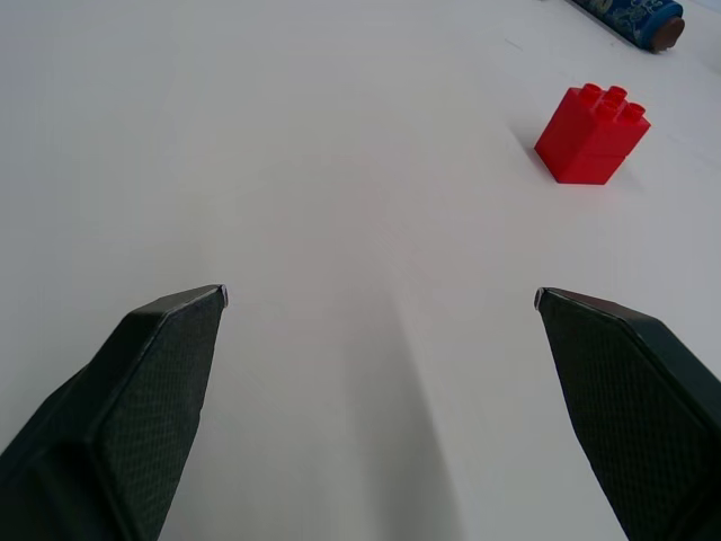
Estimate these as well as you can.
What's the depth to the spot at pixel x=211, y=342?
about 0.09 metres

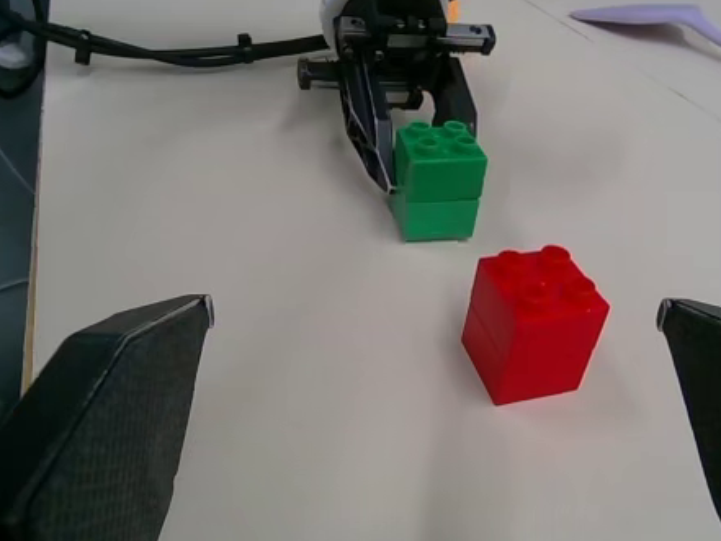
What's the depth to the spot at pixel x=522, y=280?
about 0.20 metres

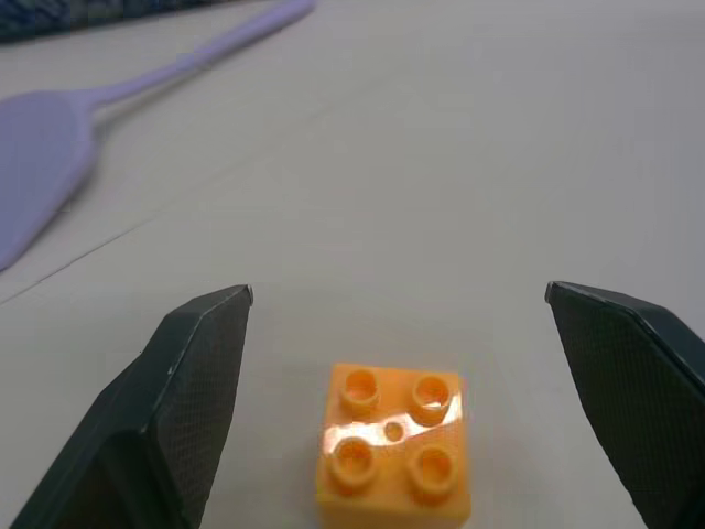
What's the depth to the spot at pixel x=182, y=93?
about 0.26 metres

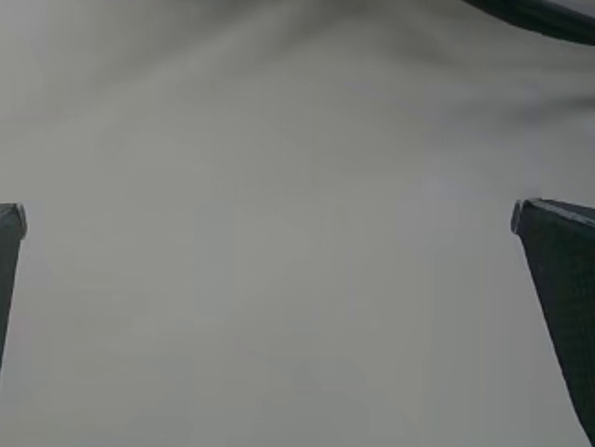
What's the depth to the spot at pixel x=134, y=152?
about 0.23 metres

